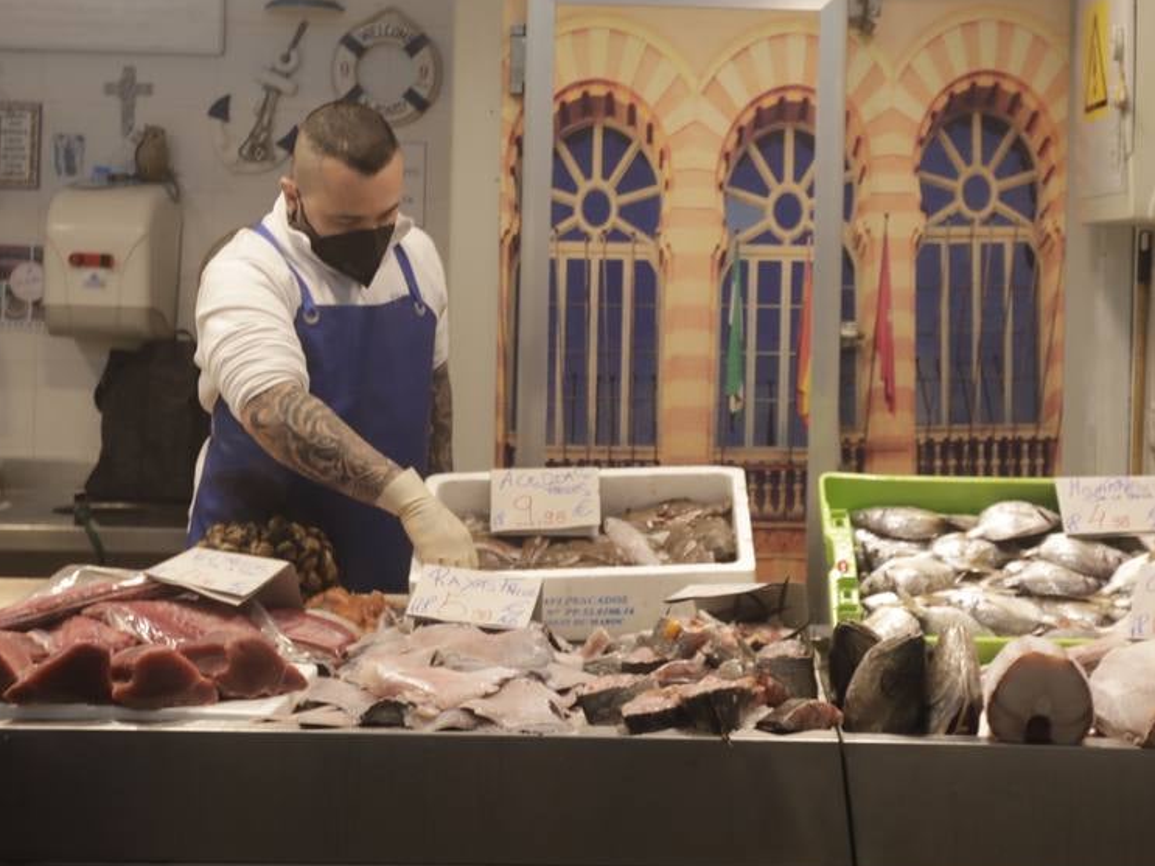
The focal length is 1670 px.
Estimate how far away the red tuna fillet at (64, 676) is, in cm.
214.3
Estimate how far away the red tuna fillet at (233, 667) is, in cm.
221.7
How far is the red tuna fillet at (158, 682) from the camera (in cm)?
213.3
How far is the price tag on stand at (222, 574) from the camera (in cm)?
244.3
